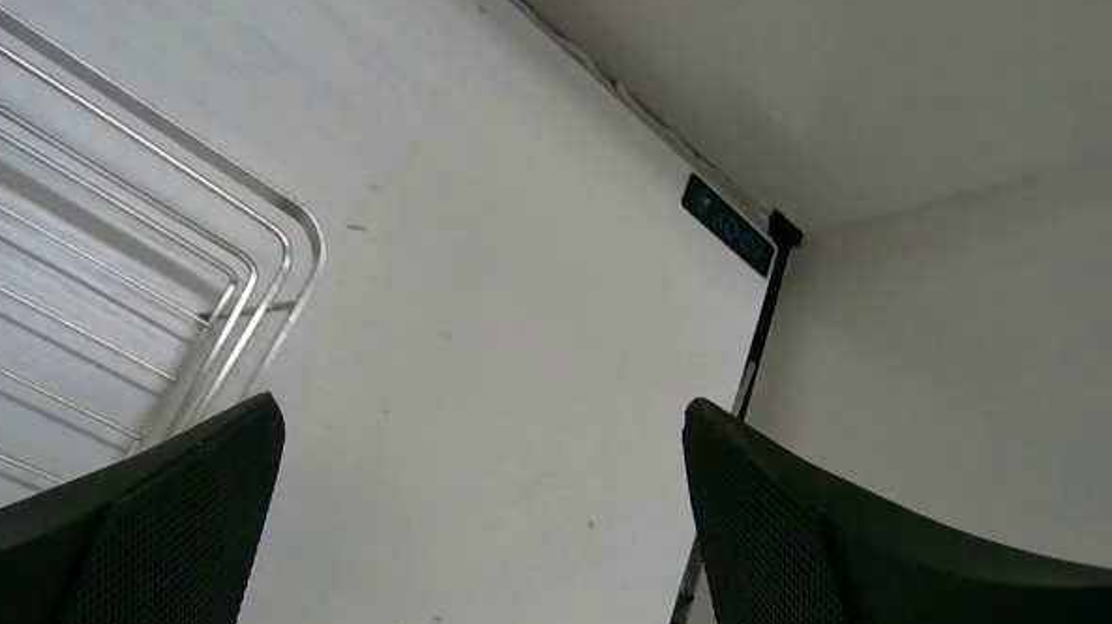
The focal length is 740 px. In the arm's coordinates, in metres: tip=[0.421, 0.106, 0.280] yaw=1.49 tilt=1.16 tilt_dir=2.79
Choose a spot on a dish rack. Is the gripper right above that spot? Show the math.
Dish rack: pixel (113, 278)
Going straight down, the gripper lands at: (222, 449)
Gap right in the picture ≈ -0.058 m
Gap up in the picture ≈ 0.081 m
Picture right, in the arm's axes = (cos(yaw), sin(yaw)) = (cos(1.49), sin(1.49)) = (0.081, 0.997)
Picture up, in the arm's axes = (-sin(yaw), cos(yaw)) = (-0.997, 0.081)
Move = gap right × picture right + gap up × picture up = -0.058 × (0.081, 0.997) + 0.081 × (-0.997, 0.081) = (-0.085, -0.051) m
Goal = tip + move = (0.421, 0.106) + (-0.085, -0.051) = (0.336, 0.055) m
Distance to move = √((-0.085)² + (-0.051)²) = 0.099 m
Lined up (within 0.02 m)? 0.099 ≥ 0.02, so no
